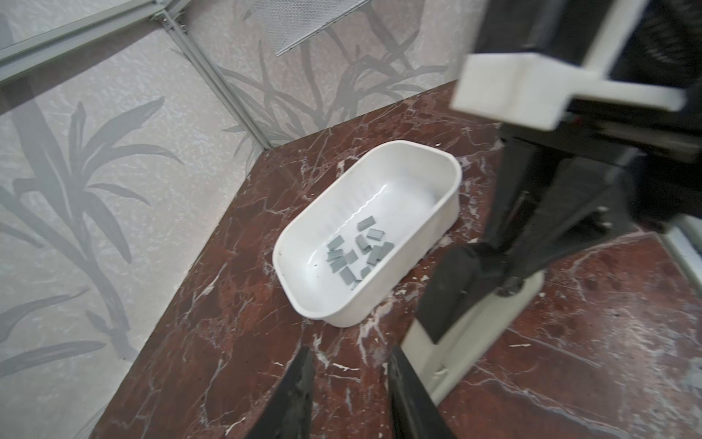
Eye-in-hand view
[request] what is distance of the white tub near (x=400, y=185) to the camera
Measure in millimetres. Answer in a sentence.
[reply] The white tub near (x=400, y=185) appears at a camera distance of 390 mm.
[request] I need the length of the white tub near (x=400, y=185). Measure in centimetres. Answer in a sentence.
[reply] Judging from the image, the white tub near (x=400, y=185) is about 24.5 cm long.
